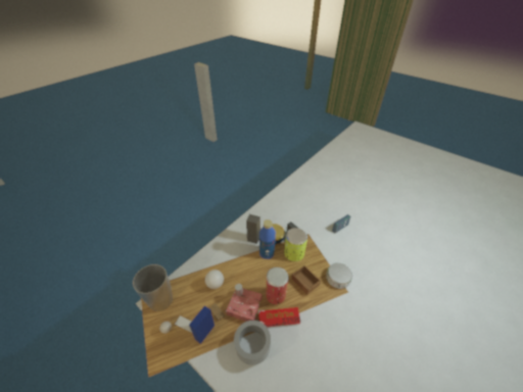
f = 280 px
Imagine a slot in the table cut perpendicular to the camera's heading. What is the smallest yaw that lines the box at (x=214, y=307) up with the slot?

~49°.

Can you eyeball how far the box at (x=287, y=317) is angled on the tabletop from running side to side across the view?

~6°.

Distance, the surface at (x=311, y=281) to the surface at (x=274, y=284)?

~195 millimeters.

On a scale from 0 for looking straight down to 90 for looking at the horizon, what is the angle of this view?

~47°.

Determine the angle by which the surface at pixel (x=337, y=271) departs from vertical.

~90°.

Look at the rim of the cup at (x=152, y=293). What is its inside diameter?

~91 millimeters.

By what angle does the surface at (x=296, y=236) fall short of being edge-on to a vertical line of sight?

~90°.

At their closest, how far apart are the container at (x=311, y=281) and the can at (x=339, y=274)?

~32 millimeters.

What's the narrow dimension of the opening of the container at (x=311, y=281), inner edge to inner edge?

~53 millimeters.

